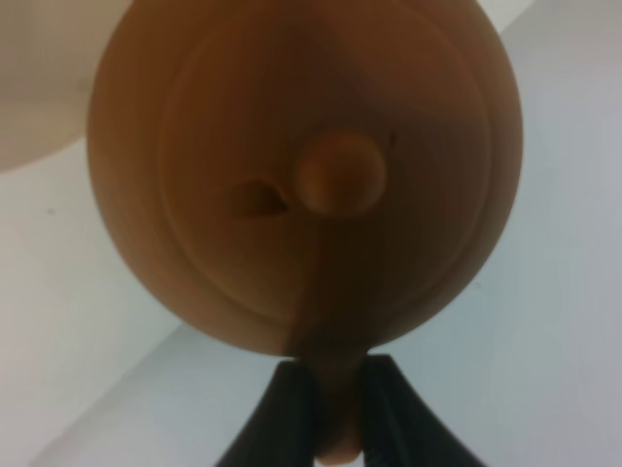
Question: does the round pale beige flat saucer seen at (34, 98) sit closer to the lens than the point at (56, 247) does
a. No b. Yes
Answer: b

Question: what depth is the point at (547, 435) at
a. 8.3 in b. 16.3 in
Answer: b

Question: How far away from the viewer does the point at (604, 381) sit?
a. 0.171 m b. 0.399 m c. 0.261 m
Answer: b

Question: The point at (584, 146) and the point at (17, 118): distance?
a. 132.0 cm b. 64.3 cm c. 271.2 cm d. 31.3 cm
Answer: d

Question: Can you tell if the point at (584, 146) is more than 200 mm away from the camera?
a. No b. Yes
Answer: b

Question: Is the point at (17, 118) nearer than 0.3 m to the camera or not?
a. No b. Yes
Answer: b

